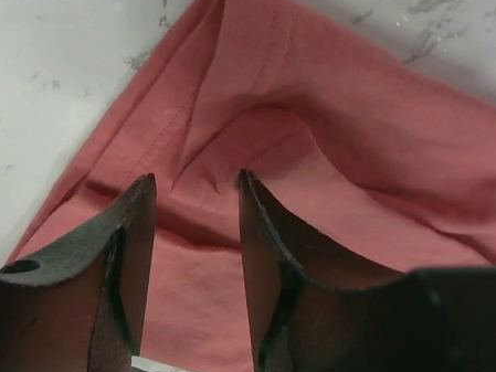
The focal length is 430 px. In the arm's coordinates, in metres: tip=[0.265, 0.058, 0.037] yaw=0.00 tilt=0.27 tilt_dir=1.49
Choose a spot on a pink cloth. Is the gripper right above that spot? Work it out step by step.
Pink cloth: at (418, 172)
Going straight down, the gripper lands at: (194, 149)
Gap right in the image ≈ 0.091 m
Gap up in the image ≈ -0.014 m
Image right, in the arm's axes = (cos(yaw), sin(yaw)) = (cos(0.00), sin(0.00)) = (1.000, 0.000)
Image up, in the arm's axes = (-sin(yaw), cos(yaw)) = (0.000, 1.000)
Move = gap right * image right + gap up * image up = 0.091 * (1.000, 0.000) + (-0.014) * (0.000, 1.000) = (0.091, -0.014) m
New position = tip + move = (0.265, 0.058) + (0.091, -0.014) = (0.356, 0.044) m
Length of the move = sqrt(0.091^2 + (-0.014)^2) = 0.092 m
Lined up (within 0.02 m)? 0.092 >= 0.02, so no
